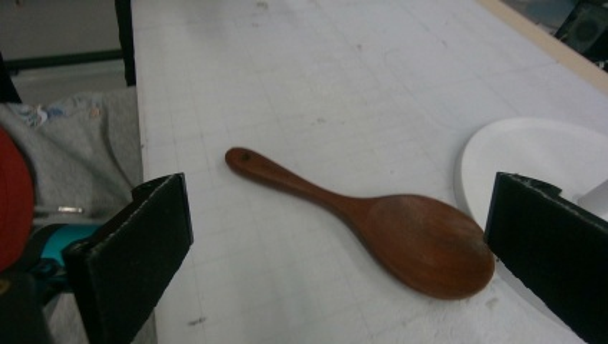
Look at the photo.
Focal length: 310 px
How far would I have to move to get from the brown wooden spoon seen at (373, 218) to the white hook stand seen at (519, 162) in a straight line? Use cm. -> 15.3 centimeters
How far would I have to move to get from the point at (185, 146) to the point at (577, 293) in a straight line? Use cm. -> 26.7 centimeters
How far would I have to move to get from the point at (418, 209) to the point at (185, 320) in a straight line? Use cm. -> 17.3 centimeters
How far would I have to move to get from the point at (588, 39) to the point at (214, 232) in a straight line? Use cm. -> 176.1 centimeters
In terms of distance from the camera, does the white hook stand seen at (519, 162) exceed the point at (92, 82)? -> no
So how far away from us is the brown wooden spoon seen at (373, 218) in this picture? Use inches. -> 8.8 inches
